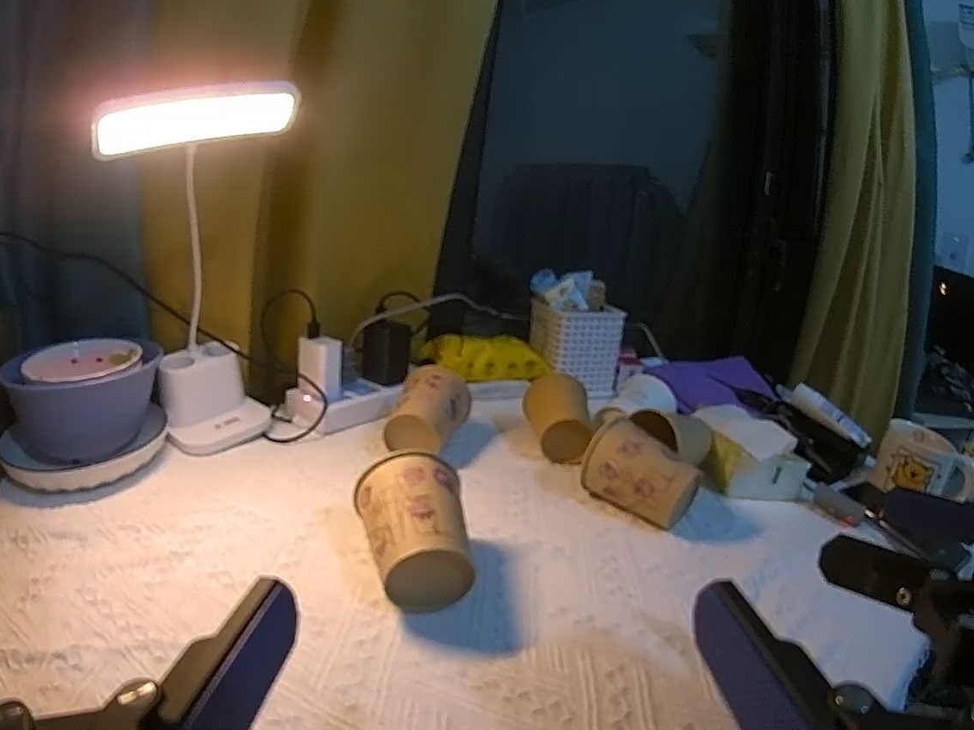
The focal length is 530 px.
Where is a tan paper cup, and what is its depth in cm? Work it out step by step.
Location: (406, 499)
Opposite edges: (392, 454), (447, 605)
Apparent span = √((447 - 392)² + (605 - 454)²) = 161 px
Physical span ≈ 9.9 cm
Distance = focal length · physical span / apparent span = 530 · 9.9 / 161 = 32.6 cm
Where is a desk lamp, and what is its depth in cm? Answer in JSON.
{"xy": [210, 410], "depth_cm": 46.3}
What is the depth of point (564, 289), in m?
0.640
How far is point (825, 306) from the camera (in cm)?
99.2
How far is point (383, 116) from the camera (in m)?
0.462
